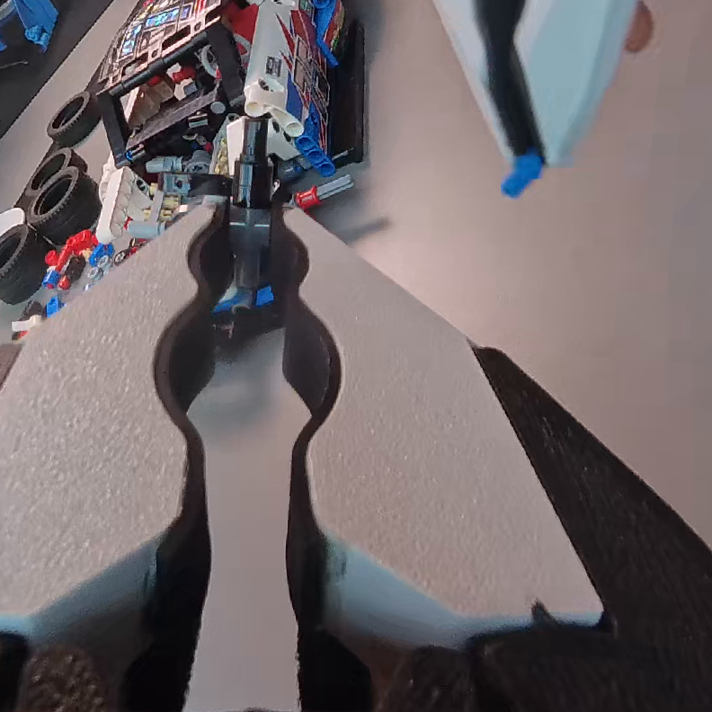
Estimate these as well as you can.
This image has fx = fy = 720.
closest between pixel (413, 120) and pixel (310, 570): pixel (310, 570)
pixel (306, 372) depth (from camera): 0.10 meters
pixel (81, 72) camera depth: 0.55 meters
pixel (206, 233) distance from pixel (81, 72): 0.52 meters
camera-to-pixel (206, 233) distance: 0.12 meters
